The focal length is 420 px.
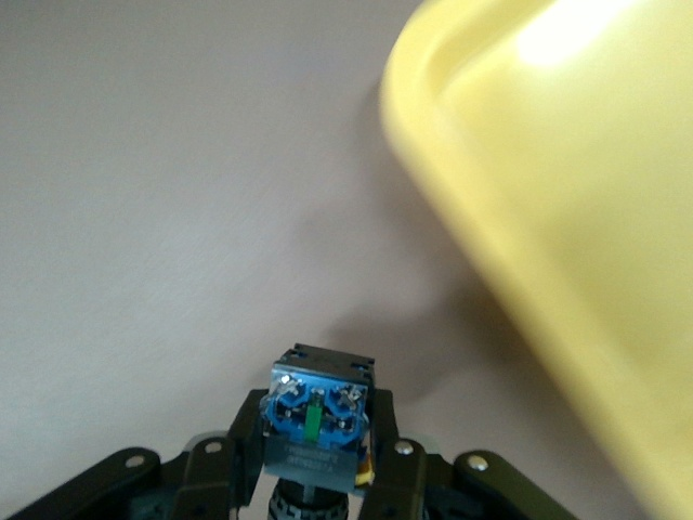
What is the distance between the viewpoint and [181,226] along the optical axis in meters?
0.206

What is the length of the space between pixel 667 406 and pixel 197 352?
0.231 m

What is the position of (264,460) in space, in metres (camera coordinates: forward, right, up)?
(0.134, -0.027, -0.064)

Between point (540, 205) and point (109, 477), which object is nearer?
point (109, 477)

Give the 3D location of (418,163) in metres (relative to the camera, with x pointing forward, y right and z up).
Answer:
(0.165, 0.027, 0.039)

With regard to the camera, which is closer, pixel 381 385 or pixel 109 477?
pixel 109 477

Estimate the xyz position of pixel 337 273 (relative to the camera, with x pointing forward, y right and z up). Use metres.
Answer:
(0.202, -0.006, -0.006)

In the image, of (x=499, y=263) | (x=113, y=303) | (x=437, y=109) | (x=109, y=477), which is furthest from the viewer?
(x=113, y=303)

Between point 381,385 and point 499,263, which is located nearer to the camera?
point 499,263

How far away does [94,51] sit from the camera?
0.657 ft

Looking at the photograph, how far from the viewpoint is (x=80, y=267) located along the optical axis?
8.33 inches

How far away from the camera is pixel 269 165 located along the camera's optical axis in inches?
7.86

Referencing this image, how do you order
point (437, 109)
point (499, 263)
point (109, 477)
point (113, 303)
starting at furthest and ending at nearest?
point (113, 303), point (437, 109), point (499, 263), point (109, 477)

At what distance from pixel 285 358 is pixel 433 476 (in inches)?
2.39

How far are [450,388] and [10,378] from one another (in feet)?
0.755

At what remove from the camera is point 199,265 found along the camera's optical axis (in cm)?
20.7

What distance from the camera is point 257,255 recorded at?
205 mm

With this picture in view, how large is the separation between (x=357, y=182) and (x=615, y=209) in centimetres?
12.0

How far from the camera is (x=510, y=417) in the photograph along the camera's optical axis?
0.203 metres

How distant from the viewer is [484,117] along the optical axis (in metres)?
0.191

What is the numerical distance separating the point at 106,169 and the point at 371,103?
0.439 feet

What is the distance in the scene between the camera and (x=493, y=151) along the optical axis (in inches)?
7.55

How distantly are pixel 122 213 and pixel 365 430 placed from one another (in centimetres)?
15.9

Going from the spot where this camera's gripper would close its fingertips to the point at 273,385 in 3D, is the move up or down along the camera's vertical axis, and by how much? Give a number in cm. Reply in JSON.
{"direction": "up", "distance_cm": 1.9}

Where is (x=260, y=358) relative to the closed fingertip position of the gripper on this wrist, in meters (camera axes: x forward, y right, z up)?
(0.046, -0.034, 0.011)

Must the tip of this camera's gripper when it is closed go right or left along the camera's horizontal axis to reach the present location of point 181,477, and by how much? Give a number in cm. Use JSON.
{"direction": "left", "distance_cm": 3.4}

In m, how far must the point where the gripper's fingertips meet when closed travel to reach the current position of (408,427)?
0.064
